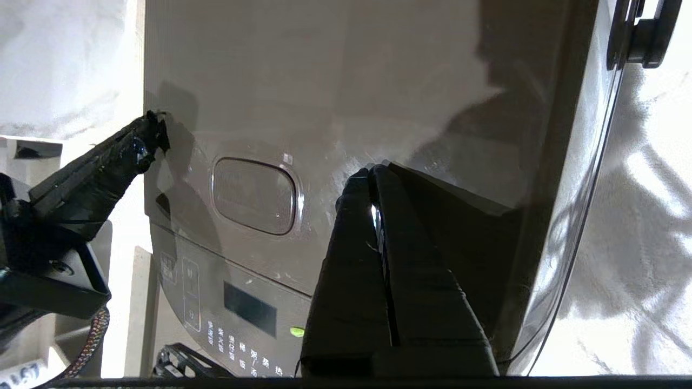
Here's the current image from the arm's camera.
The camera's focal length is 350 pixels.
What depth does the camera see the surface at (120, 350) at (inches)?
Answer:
30.8 in
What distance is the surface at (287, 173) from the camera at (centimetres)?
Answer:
15.7 cm
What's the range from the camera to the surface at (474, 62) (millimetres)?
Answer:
105 mm
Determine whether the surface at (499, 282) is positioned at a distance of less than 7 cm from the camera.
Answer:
No
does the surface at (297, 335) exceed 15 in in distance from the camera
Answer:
No
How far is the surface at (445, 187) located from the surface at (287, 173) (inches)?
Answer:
2.9 in
